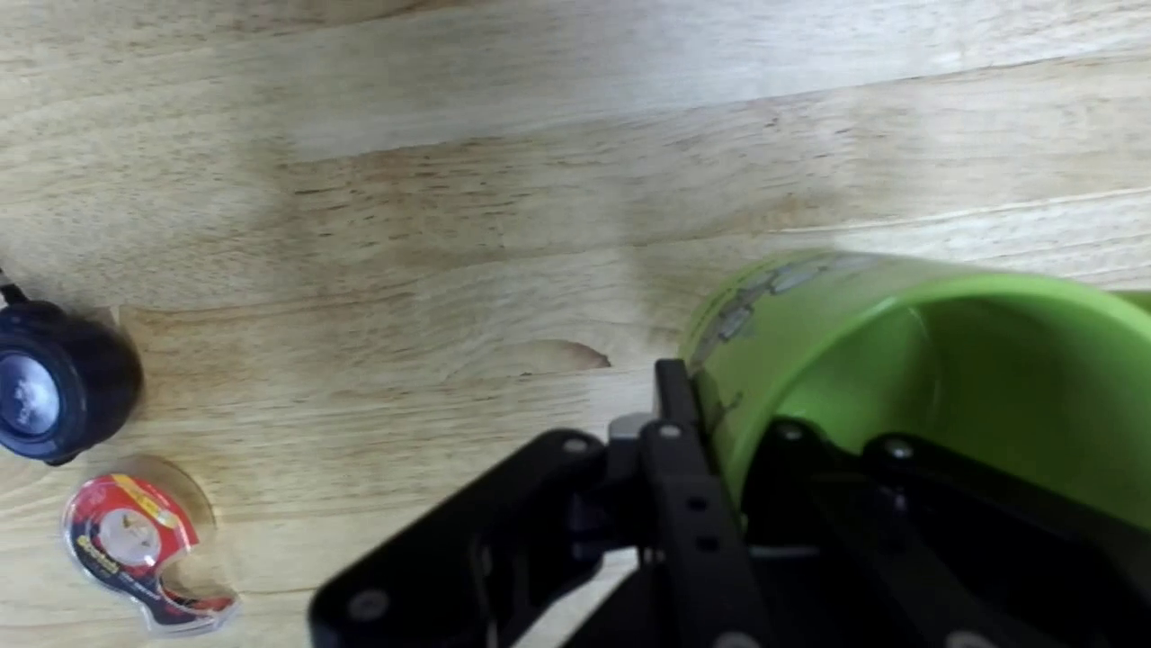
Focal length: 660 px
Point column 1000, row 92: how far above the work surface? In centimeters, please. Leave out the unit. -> 0.0
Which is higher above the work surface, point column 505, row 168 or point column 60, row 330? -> point column 60, row 330
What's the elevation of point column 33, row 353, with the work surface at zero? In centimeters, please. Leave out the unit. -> 3.3
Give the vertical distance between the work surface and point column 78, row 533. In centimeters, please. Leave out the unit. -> 1.7
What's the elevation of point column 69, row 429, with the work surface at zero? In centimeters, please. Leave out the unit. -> 3.5
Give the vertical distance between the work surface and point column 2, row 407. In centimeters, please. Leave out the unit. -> 3.2
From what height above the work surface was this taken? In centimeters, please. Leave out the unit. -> 27.7
